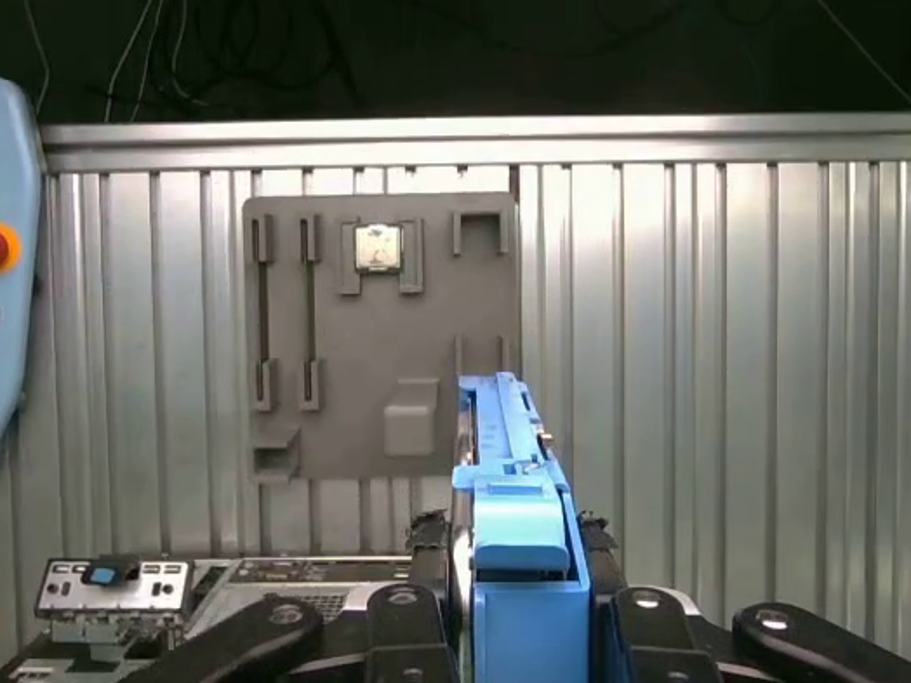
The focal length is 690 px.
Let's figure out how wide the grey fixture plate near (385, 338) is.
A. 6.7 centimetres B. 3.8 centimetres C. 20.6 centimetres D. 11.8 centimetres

C

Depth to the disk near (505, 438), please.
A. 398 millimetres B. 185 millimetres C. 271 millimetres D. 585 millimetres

B

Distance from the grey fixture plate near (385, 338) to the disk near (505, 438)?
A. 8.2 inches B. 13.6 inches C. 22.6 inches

B

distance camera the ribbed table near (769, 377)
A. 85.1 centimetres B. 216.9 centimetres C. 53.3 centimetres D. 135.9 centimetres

C

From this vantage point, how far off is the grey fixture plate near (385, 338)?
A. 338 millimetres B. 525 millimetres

B

